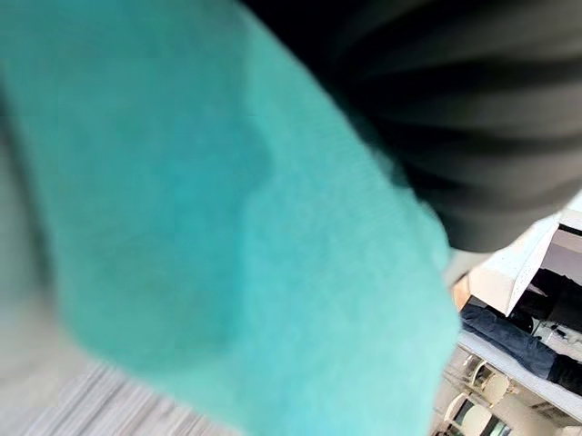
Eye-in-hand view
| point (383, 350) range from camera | 0.070 m |
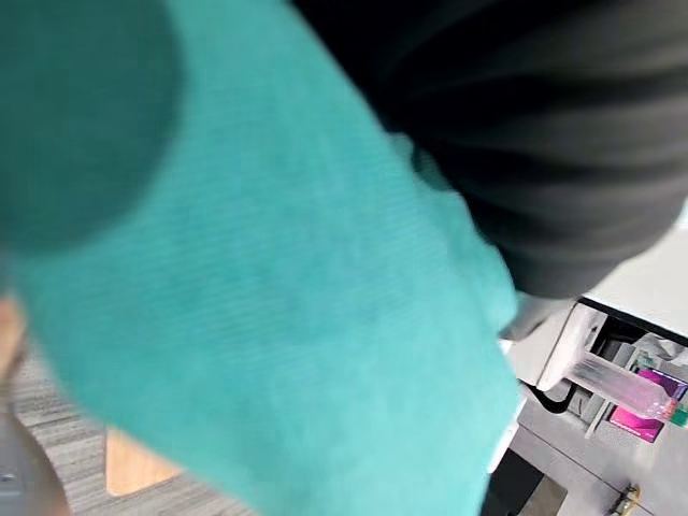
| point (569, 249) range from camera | 0.072 m |
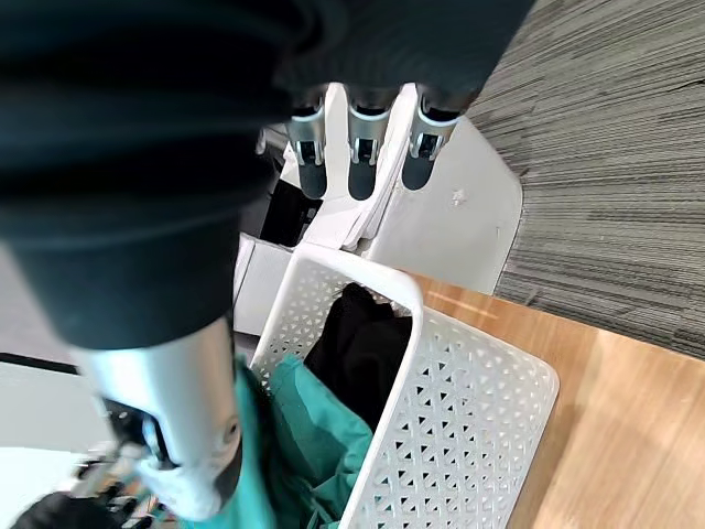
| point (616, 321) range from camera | 0.708 m |
